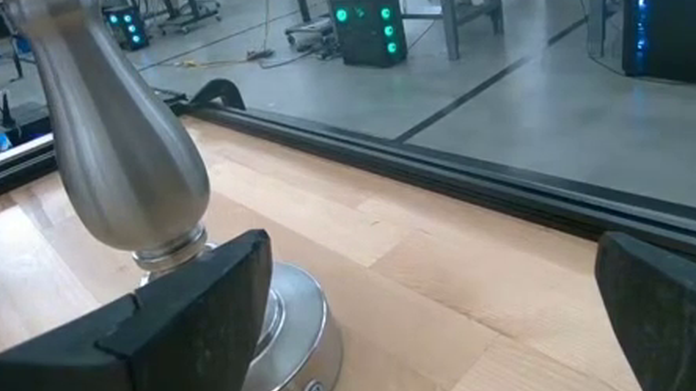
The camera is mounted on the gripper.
For this image, determine the depth of point (659,223). Give it in m. Answer: 0.31
What's the z-distance of point (154,52) from the camera? Give it in m. Answer: 3.55
What's the z-distance of point (286,138) from the camera? Give it in m. Answer: 0.58
From the viewpoint of this shot, is point (572,131) under 1 m away? Answer: nope
please estimate depth for point (288,8)
Give it in m. Answer: 3.75
